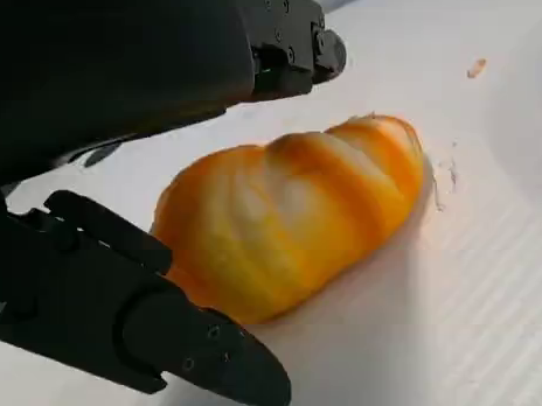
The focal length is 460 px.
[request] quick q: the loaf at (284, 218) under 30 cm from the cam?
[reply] yes
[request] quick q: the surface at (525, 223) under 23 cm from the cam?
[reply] yes
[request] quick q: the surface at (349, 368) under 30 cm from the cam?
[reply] yes
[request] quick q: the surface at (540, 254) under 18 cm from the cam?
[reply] yes
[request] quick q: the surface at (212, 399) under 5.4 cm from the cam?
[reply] no
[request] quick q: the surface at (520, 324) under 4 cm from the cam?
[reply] no
